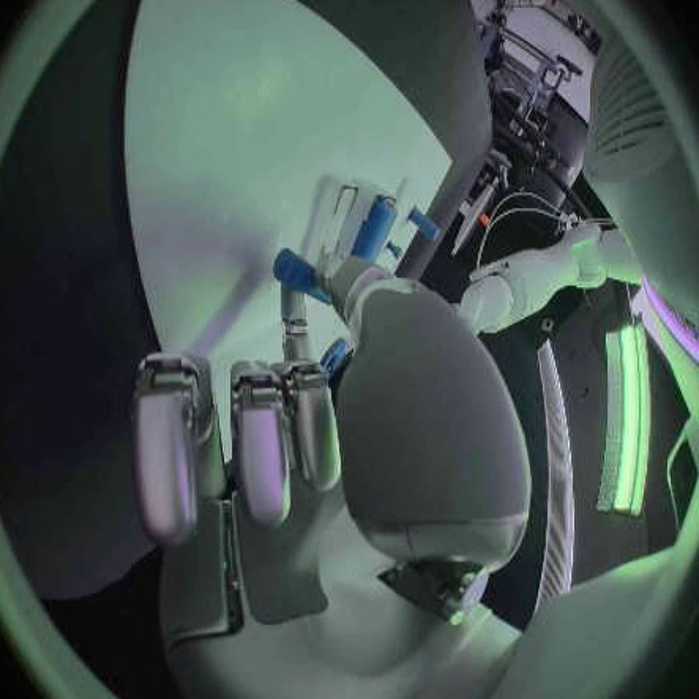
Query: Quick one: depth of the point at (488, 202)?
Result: 1190 millimetres
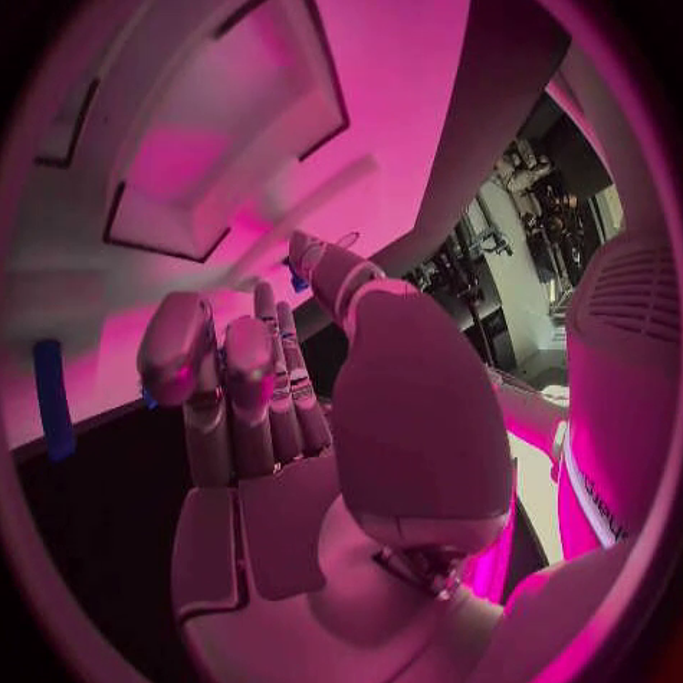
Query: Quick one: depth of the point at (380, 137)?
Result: 75 millimetres
